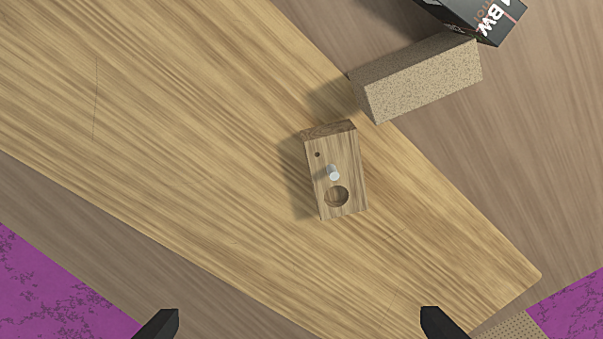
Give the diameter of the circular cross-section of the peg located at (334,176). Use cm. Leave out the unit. 0.9
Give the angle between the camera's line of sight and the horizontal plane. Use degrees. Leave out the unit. 63
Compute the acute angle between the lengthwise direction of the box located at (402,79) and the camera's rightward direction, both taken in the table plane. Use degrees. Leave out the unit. 22
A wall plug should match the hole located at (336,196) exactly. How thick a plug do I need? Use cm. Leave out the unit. 2.4
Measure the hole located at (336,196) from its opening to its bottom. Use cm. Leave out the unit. 1.2
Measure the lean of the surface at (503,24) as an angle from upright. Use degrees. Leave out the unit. 90
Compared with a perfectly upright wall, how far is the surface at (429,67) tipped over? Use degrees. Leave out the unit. 90
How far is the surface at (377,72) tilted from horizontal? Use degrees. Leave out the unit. 90
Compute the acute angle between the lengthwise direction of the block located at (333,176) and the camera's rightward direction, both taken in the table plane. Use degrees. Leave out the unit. 78
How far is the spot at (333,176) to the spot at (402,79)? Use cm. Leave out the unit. 9.7
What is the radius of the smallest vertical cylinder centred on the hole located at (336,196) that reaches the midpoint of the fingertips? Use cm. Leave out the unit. 9.0
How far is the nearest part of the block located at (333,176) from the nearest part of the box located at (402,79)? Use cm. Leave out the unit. 1.3
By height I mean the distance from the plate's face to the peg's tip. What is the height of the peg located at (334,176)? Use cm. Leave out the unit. 1.6
